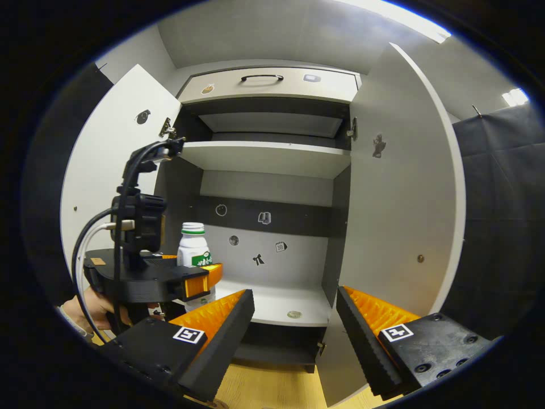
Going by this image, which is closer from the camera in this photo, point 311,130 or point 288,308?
point 288,308

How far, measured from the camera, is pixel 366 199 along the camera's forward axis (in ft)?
0.865

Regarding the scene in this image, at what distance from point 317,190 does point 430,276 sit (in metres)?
0.517

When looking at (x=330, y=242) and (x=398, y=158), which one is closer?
(x=398, y=158)

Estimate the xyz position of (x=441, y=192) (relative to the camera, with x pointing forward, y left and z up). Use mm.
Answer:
(98, -136, 13)

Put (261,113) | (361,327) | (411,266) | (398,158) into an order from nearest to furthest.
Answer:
1. (361,327)
2. (411,266)
3. (398,158)
4. (261,113)

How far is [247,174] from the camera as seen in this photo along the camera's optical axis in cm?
62.4

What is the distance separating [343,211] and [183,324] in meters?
0.429

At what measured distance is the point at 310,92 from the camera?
0.362m

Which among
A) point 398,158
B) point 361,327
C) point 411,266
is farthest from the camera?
point 398,158

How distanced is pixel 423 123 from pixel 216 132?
2.325 ft

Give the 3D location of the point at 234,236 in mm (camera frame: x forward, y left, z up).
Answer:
(608, 134, -122)

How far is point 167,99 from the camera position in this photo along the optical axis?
33.1cm

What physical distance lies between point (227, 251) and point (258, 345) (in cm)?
39.5

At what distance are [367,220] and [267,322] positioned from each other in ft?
1.136

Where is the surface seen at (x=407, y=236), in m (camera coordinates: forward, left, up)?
(0.143, -0.135, -0.036)

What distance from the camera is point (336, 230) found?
0.476 metres

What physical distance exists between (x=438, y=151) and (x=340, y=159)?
12.42 inches

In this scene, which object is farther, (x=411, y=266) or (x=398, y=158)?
(x=398, y=158)

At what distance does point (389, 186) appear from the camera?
192 mm

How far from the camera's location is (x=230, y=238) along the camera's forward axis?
0.609 m

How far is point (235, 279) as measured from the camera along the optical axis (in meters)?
0.576

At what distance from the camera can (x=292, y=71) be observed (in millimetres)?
375
